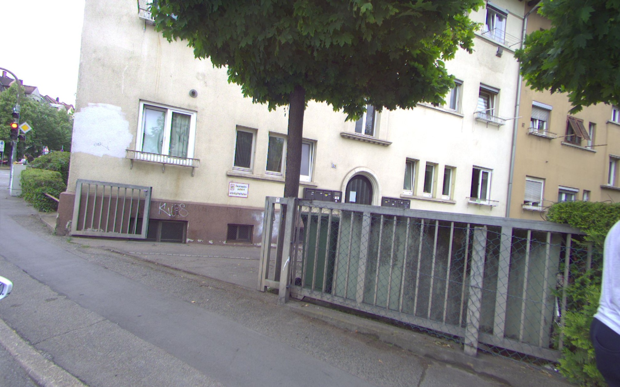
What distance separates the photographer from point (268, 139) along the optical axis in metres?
8.34

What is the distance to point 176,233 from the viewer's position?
7.53 meters

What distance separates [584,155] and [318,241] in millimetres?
16040

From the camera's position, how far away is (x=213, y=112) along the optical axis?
769cm

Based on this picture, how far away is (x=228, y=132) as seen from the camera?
25.8 ft

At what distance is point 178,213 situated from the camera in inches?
288

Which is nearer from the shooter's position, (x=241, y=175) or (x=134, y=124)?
(x=134, y=124)

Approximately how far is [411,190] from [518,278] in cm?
791

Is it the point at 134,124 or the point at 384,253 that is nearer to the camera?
the point at 384,253

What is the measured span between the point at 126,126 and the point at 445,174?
10031 mm

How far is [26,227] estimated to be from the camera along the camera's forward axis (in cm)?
668

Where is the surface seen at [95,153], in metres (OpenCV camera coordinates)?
(-4.54, -0.99, 6.71)

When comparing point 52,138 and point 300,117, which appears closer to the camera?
point 300,117

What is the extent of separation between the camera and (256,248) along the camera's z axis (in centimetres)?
810

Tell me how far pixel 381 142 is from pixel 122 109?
6821 mm

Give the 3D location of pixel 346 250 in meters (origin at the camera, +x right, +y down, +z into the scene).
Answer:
(0.41, 0.53, 3.69)

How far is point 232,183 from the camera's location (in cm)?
792

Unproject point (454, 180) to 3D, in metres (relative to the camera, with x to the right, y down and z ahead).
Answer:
(5.05, -0.75, 11.26)

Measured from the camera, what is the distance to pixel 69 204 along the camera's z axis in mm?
6457

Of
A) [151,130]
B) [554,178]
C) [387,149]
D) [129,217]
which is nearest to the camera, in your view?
[129,217]

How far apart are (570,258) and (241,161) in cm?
703

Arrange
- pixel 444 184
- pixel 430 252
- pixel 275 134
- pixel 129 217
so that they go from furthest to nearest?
pixel 444 184 → pixel 275 134 → pixel 129 217 → pixel 430 252

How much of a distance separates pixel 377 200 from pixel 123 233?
22.3ft
